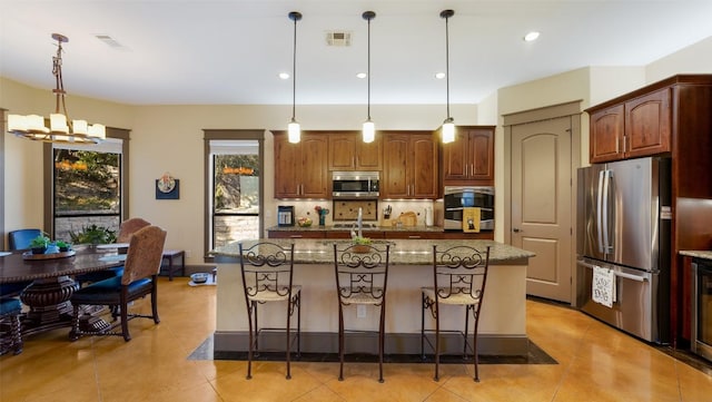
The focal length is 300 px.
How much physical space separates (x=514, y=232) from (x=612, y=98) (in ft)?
6.78

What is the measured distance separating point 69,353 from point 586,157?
6091 mm

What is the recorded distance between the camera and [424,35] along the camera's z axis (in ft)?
10.3

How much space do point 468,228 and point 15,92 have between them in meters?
6.89

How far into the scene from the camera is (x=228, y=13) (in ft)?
9.08

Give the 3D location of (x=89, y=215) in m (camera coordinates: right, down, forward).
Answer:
(-4.58, 0.25, 5.12)

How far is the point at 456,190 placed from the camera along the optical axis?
4.61 m

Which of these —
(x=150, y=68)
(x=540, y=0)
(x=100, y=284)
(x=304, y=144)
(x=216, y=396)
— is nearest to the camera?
(x=216, y=396)

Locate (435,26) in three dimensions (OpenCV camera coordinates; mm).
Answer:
(798, -1751, 2984)

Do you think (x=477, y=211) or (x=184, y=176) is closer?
(x=477, y=211)

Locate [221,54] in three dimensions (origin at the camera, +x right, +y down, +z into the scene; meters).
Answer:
(-1.59, -1.74, 3.54)

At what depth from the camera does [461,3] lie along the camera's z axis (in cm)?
264

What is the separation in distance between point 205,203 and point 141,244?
2.42m

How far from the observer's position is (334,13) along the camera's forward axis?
278cm

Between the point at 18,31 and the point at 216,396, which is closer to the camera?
the point at 216,396

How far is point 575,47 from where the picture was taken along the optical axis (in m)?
3.38

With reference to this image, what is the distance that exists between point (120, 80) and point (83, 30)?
4.63 feet

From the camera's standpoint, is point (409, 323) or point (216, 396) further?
point (409, 323)

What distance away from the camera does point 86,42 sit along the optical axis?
10.7 ft

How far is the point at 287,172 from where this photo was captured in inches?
198

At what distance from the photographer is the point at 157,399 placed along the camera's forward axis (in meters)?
2.14

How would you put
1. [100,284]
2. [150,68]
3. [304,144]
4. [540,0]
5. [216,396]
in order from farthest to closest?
[304,144], [150,68], [100,284], [540,0], [216,396]

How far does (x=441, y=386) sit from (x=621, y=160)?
323 centimetres
